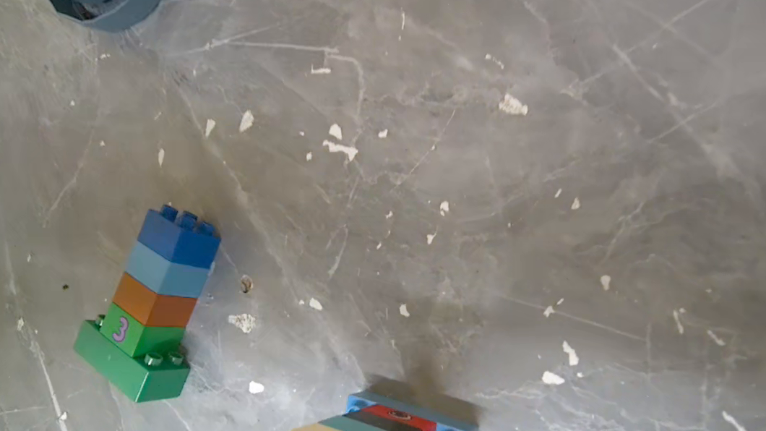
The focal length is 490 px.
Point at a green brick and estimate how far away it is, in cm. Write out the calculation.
Location: (149, 377)
Endpoints: (74, 347), (183, 385)
Size in pixels = √((183 − 74)² + (385 − 347)²) = 115 px
Actual size ≈ 7.0 cm
Distance from the camera = focal length × actual size / size in pixels = 490 × 7.0 / 115 = 29.8 cm
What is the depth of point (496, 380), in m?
0.240
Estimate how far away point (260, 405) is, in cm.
28.6
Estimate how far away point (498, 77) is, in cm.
25.6
